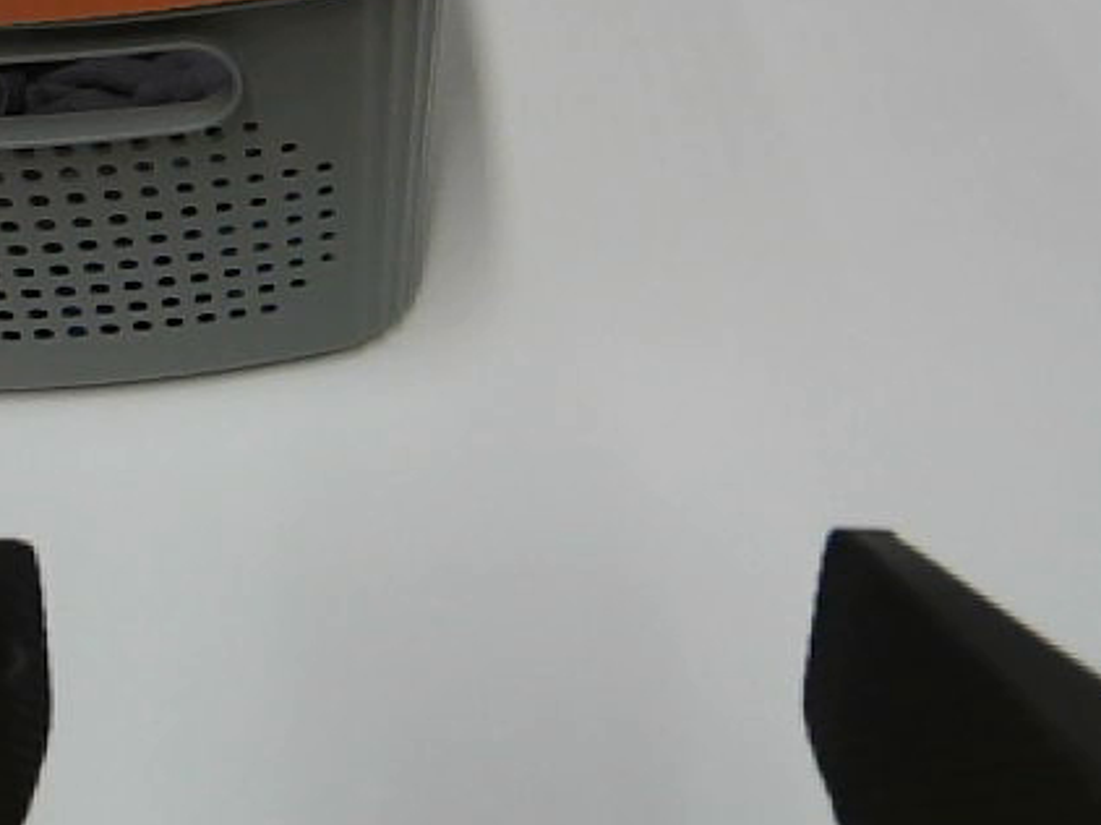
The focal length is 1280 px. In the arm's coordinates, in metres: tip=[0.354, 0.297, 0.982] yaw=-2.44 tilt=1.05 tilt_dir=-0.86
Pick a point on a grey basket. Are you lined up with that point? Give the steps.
Grey basket: at (90, 251)
Spot straight below the gripper: below the picture
Offset right in the picture ~ -0.098 m
Offset up in the picture ~ 0.199 m
Picture right, in the arm's axes = (cos(yaw), sin(yaw)) = (cos(-2.44), sin(-2.44)) = (-0.764, -0.645)
Picture up, in the arm's axes = (-sin(yaw), cos(yaw)) = (0.645, -0.764)
Move = offset right * picture right + offset up * picture up = -0.098 * (-0.764, -0.645) + 0.199 * (0.645, -0.764) = (0.203, -0.089) m
New position = tip + move = (0.354, 0.297) + (0.203, -0.089) = (0.557, 0.208) m
Length of the move = sqrt(0.203**2 + (-0.089)**2) = 0.222 m
Lined up (within 0.02 m)? 0.222 >= 0.02, so no
